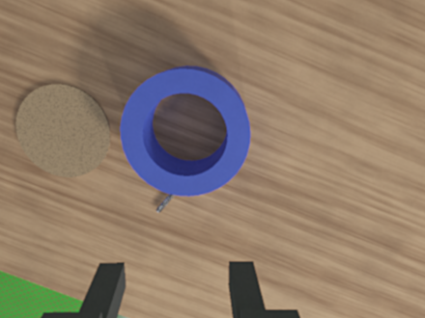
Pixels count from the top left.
Given 28 cm, is point x=415, y=306 nearer the camera than that?
1. Yes 2. No
Answer:
2.
If I'm looking through this camera, how far away is the coaster at pixel x=63, y=130?
1. 37.9 cm 2. 72.2 cm
Answer:
1.
Find the depth of point x=210, y=199.
1. 174.2 cm 2. 40.0 cm 3. 83.5 cm 4. 19.2 cm
Answer:
2.
Kindly provide the distance between point x=372, y=261 and the coaster at pixel x=63, y=130.
1. 25.3 cm 2. 36.1 cm 3. 12.5 cm 4. 17.8 cm
Answer:
2.
What's the distance from my viewpoint to point x=354, y=169?
1. 83.3 cm 2. 38.4 cm
Answer:
2.
depth of the bolt at pixel x=164, y=202
1. 58.6 cm 2. 39.6 cm
Answer:
2.
From the camera, how far is point x=392, y=8?
1. 33.9 cm 2. 23.4 cm
Answer:
1.
